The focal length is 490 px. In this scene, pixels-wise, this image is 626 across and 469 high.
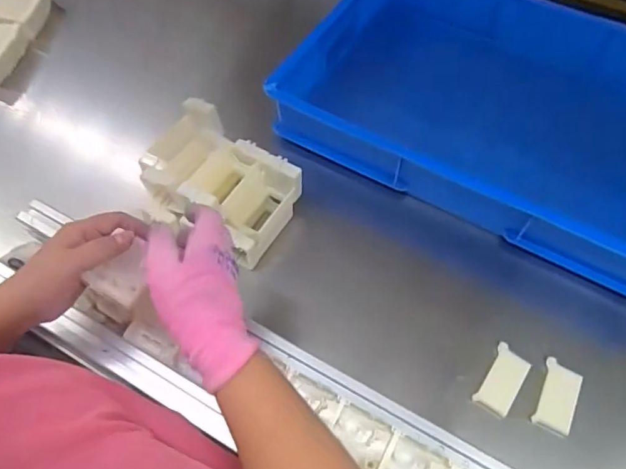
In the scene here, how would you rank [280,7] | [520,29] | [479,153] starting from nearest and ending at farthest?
[520,29]
[479,153]
[280,7]

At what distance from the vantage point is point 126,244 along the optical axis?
41.1 cm

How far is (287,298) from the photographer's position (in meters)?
0.647

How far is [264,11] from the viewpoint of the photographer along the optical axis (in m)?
1.141

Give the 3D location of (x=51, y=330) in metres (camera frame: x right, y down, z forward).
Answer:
(-0.241, 0.088, 0.454)

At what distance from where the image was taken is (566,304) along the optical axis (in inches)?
25.47

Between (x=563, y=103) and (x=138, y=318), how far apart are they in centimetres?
80.5

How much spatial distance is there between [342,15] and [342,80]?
0.121 m

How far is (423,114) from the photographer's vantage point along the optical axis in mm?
926

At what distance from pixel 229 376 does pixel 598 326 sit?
20.16 inches

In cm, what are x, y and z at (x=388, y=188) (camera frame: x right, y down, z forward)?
(10.9, -6.6, 69.9)

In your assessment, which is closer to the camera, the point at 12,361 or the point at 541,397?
the point at 12,361

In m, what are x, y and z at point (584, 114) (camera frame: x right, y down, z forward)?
(0.470, -0.208, 0.839)

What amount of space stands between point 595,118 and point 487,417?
56.9 cm

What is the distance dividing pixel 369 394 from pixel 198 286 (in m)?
0.179

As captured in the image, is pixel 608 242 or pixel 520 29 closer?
pixel 608 242

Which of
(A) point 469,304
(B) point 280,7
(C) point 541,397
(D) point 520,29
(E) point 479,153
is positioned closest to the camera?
(C) point 541,397

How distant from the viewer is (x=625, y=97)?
80.0 centimetres

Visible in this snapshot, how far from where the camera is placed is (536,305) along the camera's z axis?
0.666 m

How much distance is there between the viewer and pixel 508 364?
0.565 metres

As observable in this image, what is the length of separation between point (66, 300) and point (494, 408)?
0.452 metres

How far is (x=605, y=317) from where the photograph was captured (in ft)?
2.045
